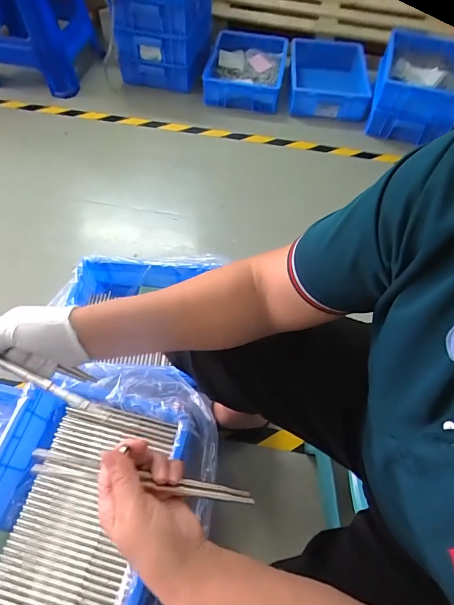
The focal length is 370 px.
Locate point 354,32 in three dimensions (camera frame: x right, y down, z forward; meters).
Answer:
(0.493, -1.045, 1.440)

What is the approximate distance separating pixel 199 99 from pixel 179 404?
4.196ft

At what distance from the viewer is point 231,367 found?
451 mm

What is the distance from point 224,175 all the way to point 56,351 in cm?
106.6

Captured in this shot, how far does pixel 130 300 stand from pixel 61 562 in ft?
1.606

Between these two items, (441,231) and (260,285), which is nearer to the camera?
(441,231)

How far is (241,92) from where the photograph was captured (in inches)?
55.23

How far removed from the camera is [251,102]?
4.625 feet

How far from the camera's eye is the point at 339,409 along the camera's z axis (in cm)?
48.3

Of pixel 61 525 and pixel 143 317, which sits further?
pixel 61 525

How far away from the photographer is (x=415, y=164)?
27.1 cm

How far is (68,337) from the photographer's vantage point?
37.8 cm

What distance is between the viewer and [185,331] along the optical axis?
407mm

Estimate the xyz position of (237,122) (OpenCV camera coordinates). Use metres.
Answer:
(0.037, -0.666, 1.376)

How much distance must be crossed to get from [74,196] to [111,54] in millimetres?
680

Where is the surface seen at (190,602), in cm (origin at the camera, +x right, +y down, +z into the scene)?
(-2.8, 23.0, 28.5)

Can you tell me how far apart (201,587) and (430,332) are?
0.261m

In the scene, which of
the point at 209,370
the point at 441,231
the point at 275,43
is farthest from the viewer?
the point at 275,43

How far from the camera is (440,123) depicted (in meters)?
1.280

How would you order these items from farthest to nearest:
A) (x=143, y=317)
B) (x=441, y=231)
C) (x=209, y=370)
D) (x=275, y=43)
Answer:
(x=275, y=43), (x=209, y=370), (x=143, y=317), (x=441, y=231)

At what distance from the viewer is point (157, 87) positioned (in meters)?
1.577

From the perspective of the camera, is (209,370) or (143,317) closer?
(143,317)

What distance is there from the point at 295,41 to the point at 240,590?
1.700 m
